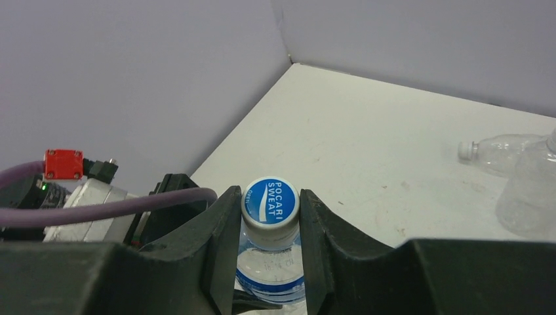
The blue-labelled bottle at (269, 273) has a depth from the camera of 177 mm.
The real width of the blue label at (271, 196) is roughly 24 mm.
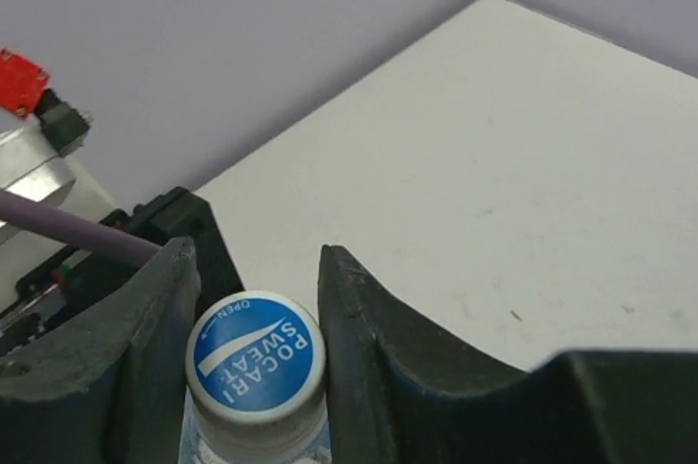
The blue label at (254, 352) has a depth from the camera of 125 mm.
